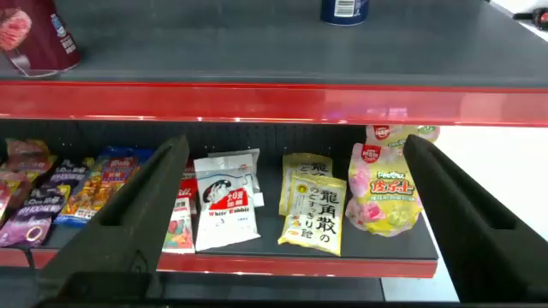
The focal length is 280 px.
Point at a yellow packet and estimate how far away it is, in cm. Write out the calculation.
Location: (312, 213)
Edges: (288, 203), (343, 214)
Span in the image = √((343 − 288)² + (214 − 203)²) = 56 px
Real span ≈ 12.6 cm
Depth = focal length × real span ÷ span in the image = 280 × 12.6 ÷ 56 = 63.0 cm
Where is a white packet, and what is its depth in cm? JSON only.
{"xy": [224, 210], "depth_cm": 63.6}
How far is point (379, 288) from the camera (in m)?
0.951
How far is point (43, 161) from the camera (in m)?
0.782
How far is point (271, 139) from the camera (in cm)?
76.3
